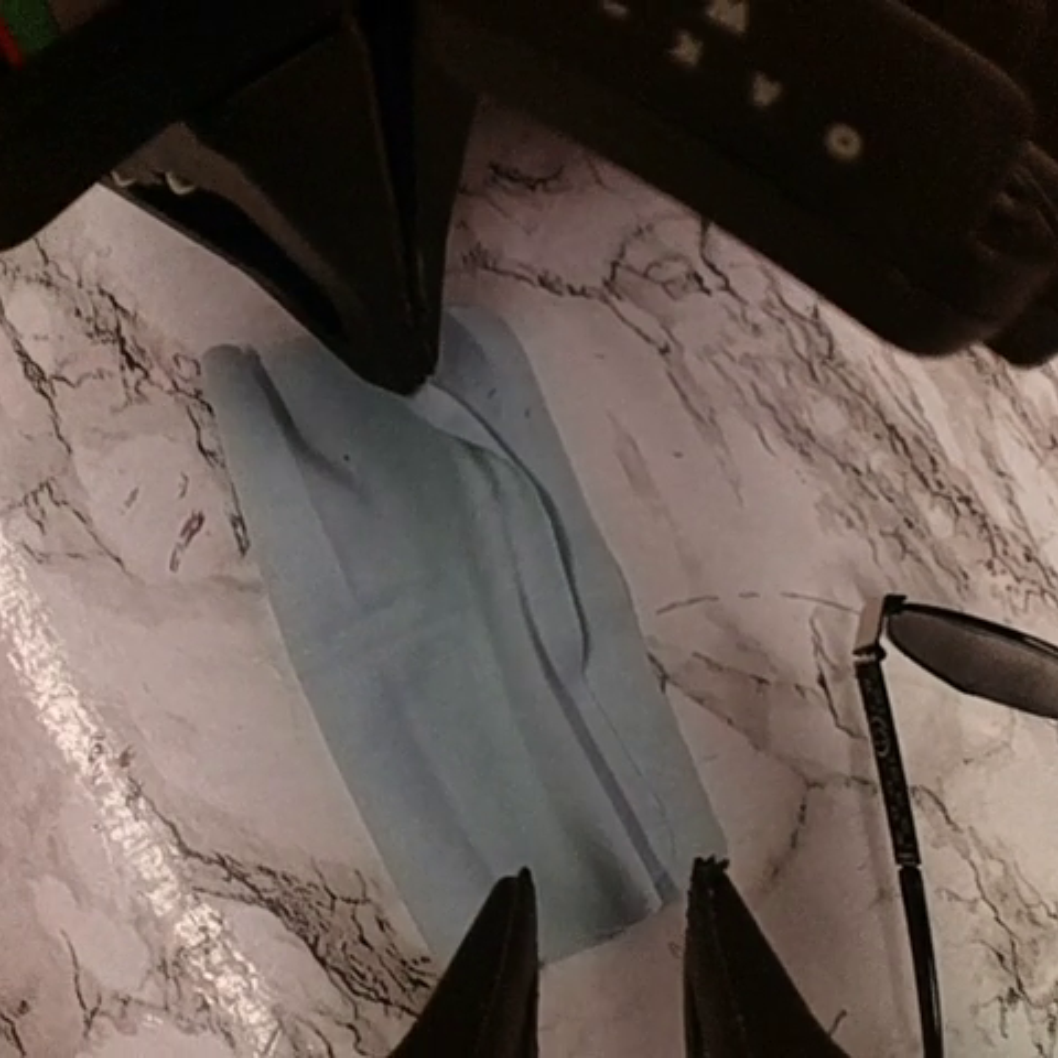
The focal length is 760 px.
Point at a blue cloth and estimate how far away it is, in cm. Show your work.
Pixel: (441, 578)
Opposite edges: (305, 689), (611, 558)
Apparent size = sqrt((611 - 305)^2 + (689 - 558)^2) = 333 px
Real size: about 6.7 cm
Distance = focal length * real size / apparent size = 760 * 6.7 / 333 = 15.3 cm
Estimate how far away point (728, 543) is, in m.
0.166
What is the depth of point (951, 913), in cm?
15.6
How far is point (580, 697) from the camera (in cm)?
14.7
